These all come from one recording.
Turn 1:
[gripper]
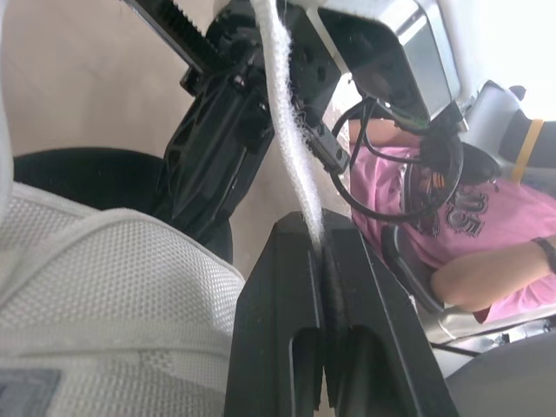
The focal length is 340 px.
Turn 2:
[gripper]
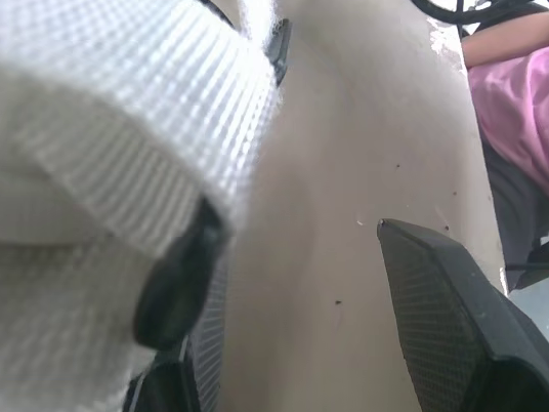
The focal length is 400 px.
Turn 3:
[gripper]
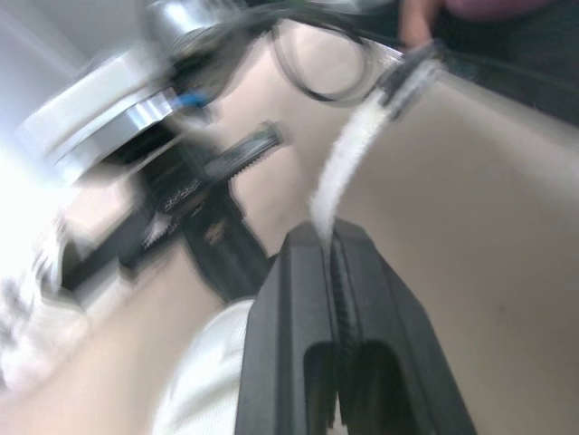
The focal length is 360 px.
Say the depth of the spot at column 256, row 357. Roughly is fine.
6 centimeters
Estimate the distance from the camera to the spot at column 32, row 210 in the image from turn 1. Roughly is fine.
8 centimeters
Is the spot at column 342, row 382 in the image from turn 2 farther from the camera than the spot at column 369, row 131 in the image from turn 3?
Yes
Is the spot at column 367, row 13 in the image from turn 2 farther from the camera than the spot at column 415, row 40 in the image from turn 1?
Yes
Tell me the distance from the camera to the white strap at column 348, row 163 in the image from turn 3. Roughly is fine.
8 centimeters
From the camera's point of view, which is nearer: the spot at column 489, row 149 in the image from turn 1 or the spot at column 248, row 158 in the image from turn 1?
The spot at column 248, row 158 in the image from turn 1
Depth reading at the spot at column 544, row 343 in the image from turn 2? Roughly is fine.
6 centimeters
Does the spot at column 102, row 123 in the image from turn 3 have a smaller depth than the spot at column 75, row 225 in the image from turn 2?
No
